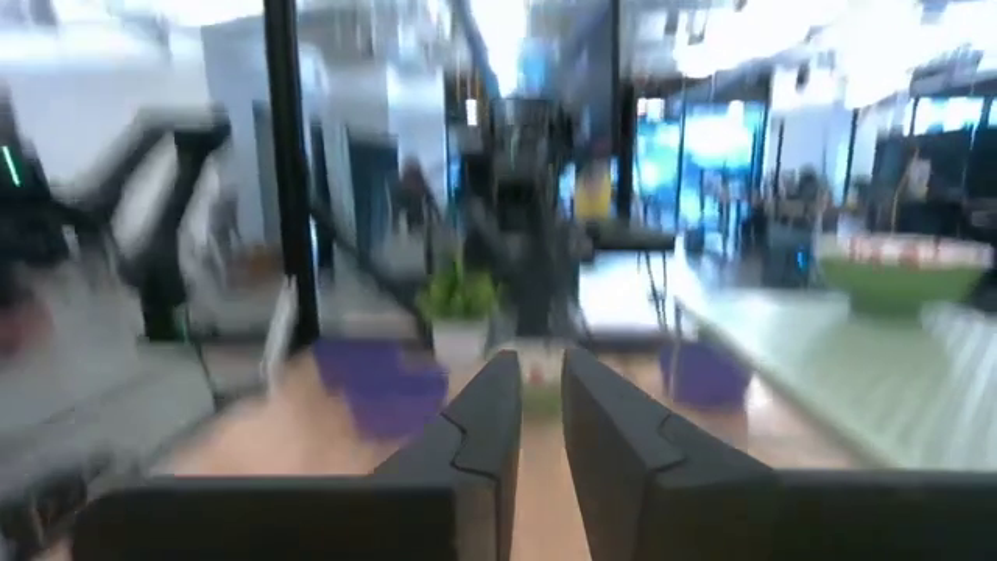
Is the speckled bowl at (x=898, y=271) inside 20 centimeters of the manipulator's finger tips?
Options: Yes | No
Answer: No
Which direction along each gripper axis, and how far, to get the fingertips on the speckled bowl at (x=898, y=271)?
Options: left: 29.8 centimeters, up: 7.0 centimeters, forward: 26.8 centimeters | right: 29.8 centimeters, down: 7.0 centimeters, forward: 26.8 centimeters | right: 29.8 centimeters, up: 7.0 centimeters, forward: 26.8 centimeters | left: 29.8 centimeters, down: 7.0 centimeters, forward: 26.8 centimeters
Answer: right: 29.8 centimeters, down: 7.0 centimeters, forward: 26.8 centimeters
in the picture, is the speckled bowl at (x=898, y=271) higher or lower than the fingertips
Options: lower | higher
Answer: higher
